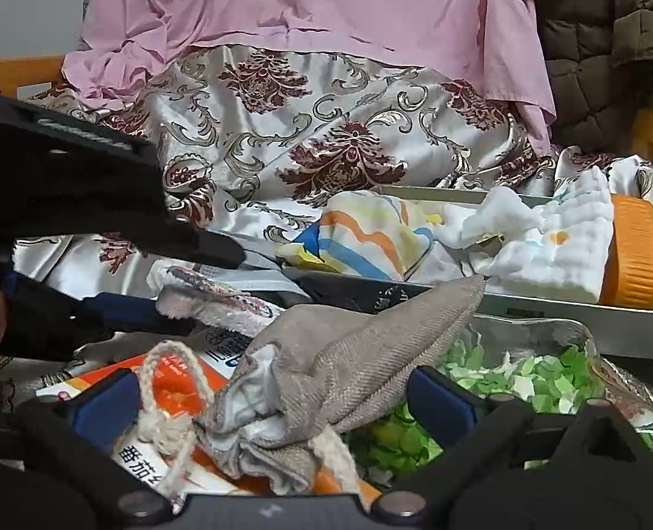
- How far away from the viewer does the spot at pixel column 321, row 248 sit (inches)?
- The camera is 13.7 inches from the spot at pixel column 321, row 248.
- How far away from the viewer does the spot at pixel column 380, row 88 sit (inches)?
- The camera is 27.5 inches from the spot at pixel column 380, row 88.
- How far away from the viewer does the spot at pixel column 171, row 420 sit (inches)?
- The camera is 6.0 inches from the spot at pixel column 171, row 420.
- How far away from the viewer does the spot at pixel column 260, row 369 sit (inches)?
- The camera is 5.0 inches from the spot at pixel column 260, row 369.
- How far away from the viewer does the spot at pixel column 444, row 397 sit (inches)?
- The camera is 4.4 inches from the spot at pixel column 444, row 397.
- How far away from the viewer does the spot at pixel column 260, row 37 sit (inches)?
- The camera is 31.0 inches from the spot at pixel column 260, row 37.
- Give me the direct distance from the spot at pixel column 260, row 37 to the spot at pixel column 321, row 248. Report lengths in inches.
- The distance is about 24.7 inches.
